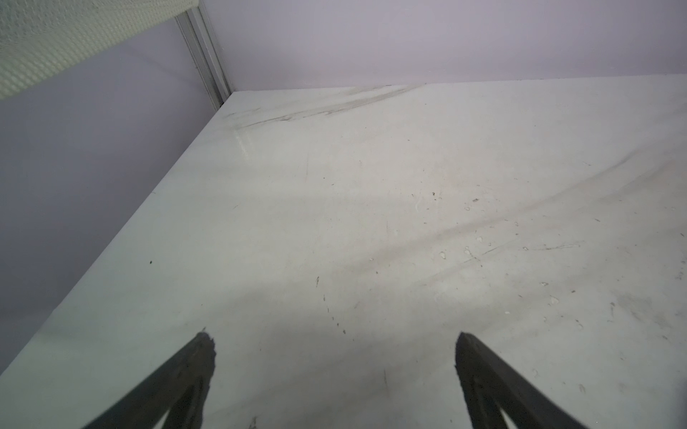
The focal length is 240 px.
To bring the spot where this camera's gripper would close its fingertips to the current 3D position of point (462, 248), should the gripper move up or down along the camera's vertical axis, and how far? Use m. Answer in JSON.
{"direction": "up", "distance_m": 0.024}

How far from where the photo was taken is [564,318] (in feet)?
0.49

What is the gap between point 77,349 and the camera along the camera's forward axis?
0.548 ft

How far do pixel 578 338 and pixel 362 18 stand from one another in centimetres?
40.3

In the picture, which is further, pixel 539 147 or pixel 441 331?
pixel 539 147

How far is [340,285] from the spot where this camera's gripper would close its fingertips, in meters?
0.08

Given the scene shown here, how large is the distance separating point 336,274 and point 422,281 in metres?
0.06

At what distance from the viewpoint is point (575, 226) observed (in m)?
0.19

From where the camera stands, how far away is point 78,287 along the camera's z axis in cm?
20.0

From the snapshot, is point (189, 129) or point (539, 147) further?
point (189, 129)

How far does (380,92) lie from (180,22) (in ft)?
1.01

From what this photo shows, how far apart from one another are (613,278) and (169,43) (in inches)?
20.74

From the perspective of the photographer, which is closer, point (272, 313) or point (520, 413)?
point (520, 413)

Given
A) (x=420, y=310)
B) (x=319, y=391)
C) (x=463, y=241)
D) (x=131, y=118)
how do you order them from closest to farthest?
(x=319, y=391), (x=420, y=310), (x=463, y=241), (x=131, y=118)

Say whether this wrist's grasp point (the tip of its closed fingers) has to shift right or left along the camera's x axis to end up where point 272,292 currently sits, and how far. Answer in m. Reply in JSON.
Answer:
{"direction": "left", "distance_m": 0.047}

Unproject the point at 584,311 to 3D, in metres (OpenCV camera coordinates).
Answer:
(0.155, 0.059, 0.151)

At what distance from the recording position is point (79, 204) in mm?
231

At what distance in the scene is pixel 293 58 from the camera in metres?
0.40

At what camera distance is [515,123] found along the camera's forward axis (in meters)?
0.28

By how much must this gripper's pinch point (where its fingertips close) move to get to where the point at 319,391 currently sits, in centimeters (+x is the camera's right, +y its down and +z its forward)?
(-0.9, 4.6, 4.5)

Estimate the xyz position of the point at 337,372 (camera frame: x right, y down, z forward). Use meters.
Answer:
(0.000, 0.090, 0.144)

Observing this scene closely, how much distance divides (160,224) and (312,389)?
0.20 meters

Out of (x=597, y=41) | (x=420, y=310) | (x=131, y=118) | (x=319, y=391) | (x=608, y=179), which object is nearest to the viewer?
(x=319, y=391)

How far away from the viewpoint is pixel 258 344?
0.518ft

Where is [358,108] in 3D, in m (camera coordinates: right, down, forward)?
(0.030, -0.135, 0.340)

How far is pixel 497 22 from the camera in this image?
12.89 inches

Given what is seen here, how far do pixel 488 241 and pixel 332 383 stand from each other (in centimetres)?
14.8
